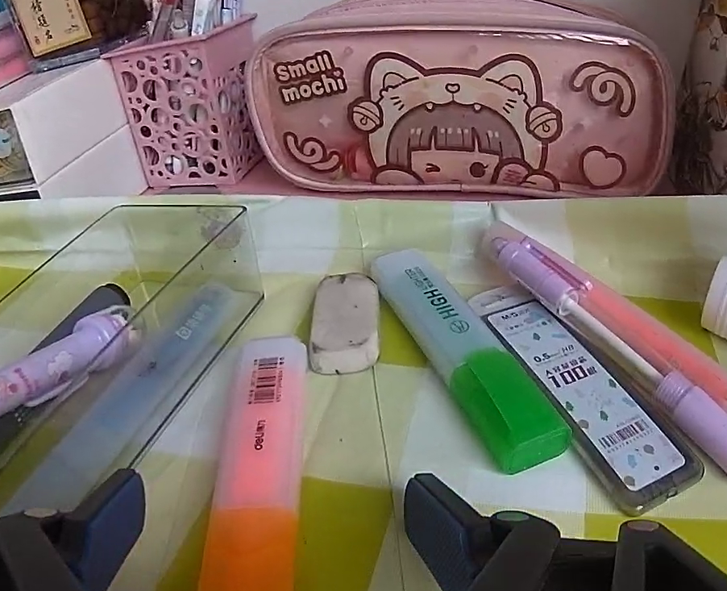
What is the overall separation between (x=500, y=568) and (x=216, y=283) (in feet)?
0.577

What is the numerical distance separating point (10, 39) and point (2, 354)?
0.242 meters

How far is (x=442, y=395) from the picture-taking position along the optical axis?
0.203 meters

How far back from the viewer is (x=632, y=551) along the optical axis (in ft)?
0.262

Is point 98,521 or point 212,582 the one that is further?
point 212,582

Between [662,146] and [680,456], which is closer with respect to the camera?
[680,456]

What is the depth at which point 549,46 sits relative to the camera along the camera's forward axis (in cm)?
26.6

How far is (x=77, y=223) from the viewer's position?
298 millimetres

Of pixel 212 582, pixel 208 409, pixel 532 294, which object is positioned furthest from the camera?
pixel 532 294

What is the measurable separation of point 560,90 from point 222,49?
201 millimetres

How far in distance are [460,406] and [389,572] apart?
66mm

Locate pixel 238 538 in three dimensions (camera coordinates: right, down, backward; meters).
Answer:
(-0.031, 0.063, -0.144)

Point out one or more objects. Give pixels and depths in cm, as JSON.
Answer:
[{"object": "box", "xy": [106, 266], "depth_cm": 30.6}, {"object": "pink pen holder", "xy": [186, 114], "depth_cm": 35.4}, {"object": "green highlighter", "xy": [476, 372], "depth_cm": 19.1}, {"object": "eraser", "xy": [344, 326], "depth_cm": 22.2}, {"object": "lead refill case", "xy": [597, 404], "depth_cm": 18.3}, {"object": "pink pencil case", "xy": [459, 98], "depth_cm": 28.8}]

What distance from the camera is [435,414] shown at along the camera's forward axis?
0.643 ft

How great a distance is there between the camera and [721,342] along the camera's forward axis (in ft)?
0.682

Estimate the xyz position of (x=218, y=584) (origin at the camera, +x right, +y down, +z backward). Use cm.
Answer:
(-3.5, 7.2, -13.5)

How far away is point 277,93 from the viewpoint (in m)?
0.311

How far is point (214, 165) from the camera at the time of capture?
1.215ft
